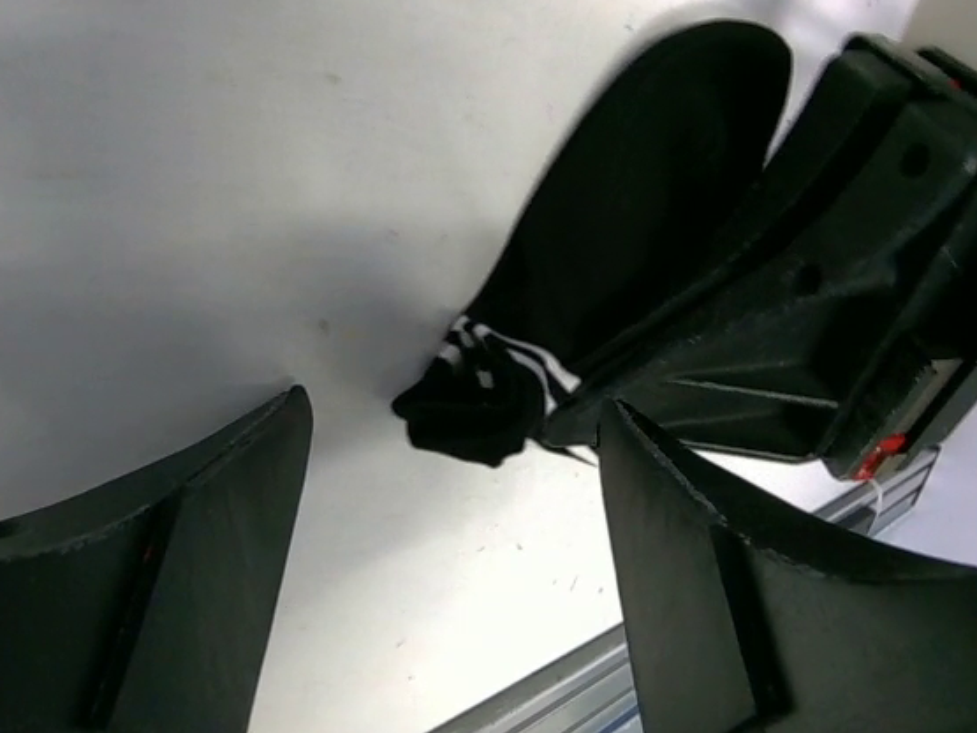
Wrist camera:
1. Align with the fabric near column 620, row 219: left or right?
Right
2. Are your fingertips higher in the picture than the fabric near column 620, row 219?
No
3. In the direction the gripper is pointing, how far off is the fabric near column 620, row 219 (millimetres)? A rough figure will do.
67 millimeters
